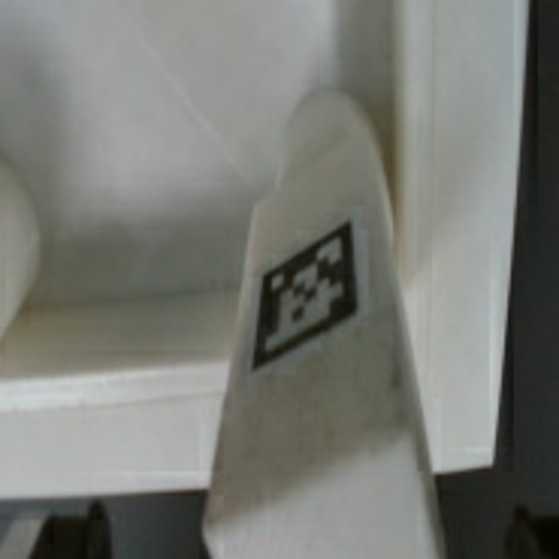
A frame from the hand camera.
Relative to the camera, point [267, 312] sits at a depth of 94 mm.
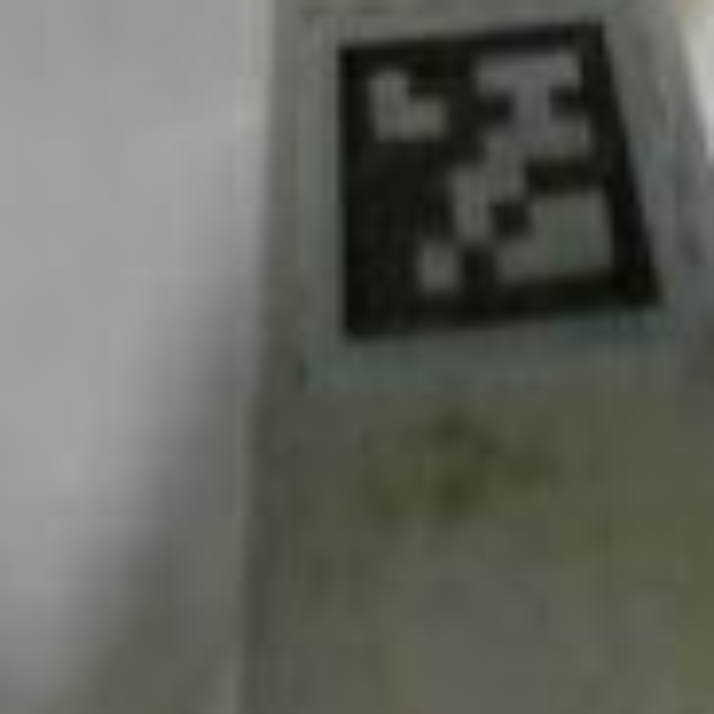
Relative to the camera, point [443, 443] sits at a depth of 73 mm.
